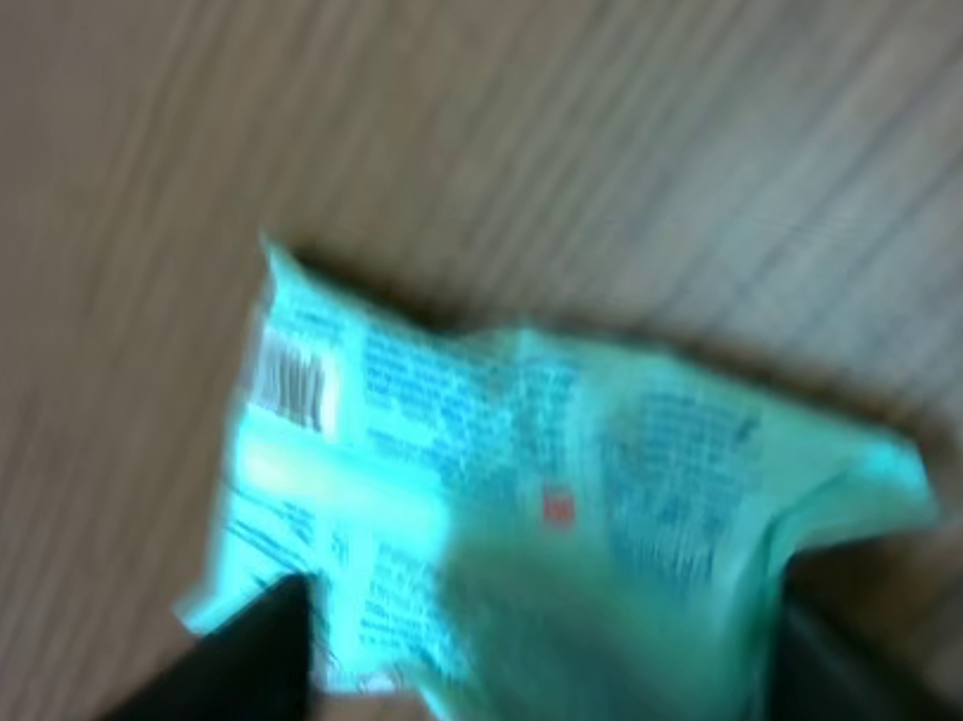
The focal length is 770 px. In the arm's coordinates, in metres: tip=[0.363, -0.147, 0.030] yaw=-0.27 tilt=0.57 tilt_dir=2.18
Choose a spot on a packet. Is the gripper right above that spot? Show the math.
Packet: pixel (546, 496)
Where the gripper would land: (594, 565)
Offset right in the image ~ -0.009 m
Offset up in the image ~ 0.008 m
Image right, in the arm's axes = (cos(yaw), sin(yaw)) = (cos(-0.27), sin(-0.27)) = (0.964, -0.267)
Image up, in the arm's axes = (-sin(yaw), cos(yaw)) = (0.267, 0.964)
Move = offset right * image right + offset up * image up = -0.009 * (0.964, -0.267) + 0.008 * (0.267, 0.964) = (-0.007, 0.010) m
Goal = tip + move = (0.363, -0.147) + (-0.007, 0.010) = (0.356, -0.137) m
Length of the move = sqrt((-0.007)**2 + 0.010**2) = 0.012 m
Lined up (within 0.02 m)? 0.012 < 0.02, so yes
